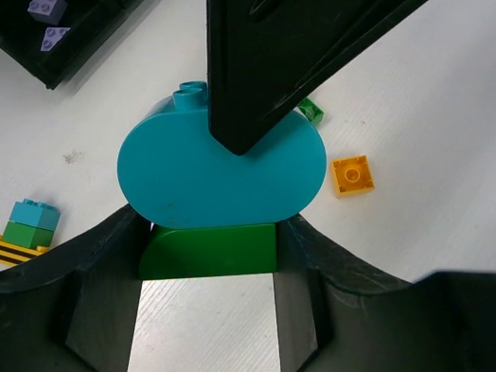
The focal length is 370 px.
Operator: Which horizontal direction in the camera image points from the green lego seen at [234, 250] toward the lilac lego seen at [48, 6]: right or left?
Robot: left
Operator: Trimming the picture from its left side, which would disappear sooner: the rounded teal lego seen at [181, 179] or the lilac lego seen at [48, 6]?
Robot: the lilac lego
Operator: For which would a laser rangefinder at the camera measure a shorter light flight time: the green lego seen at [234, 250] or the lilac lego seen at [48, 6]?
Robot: the green lego
